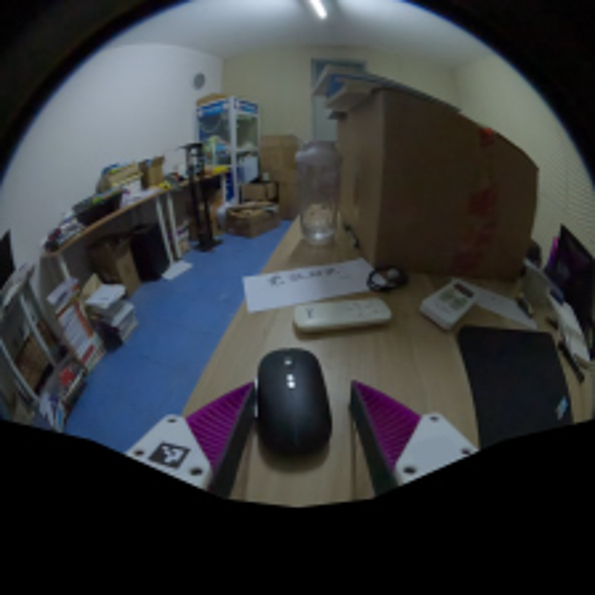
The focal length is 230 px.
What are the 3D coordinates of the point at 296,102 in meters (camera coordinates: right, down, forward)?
(-0.029, -3.092, 2.701)

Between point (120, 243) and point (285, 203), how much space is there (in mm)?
2153

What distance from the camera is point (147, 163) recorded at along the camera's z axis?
62.07 inches

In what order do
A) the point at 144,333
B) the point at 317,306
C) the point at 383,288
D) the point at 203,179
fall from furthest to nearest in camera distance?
the point at 203,179
the point at 144,333
the point at 383,288
the point at 317,306

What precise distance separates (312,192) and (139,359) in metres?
1.29

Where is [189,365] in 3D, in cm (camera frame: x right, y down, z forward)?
(-56.3, 35.6, 108.4)

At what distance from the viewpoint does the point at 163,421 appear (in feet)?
0.31

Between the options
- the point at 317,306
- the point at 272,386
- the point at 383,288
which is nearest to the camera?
the point at 272,386

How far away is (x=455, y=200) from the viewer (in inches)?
11.25

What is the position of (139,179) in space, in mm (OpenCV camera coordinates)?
(-1520, -1128, 1609)

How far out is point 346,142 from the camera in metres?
0.48

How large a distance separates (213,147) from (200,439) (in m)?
3.40

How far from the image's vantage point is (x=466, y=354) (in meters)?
0.21

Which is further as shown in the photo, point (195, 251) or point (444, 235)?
point (195, 251)

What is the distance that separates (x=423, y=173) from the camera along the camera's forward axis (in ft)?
0.90

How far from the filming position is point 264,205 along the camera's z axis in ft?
8.63

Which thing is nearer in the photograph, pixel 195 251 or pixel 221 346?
pixel 221 346

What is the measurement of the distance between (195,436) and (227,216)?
2.80 meters

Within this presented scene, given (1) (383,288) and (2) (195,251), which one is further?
(2) (195,251)

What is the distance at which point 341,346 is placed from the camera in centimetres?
24.6

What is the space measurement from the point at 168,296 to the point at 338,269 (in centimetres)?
161.8

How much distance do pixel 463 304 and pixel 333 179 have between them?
309 mm

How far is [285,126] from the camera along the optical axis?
2.96 m
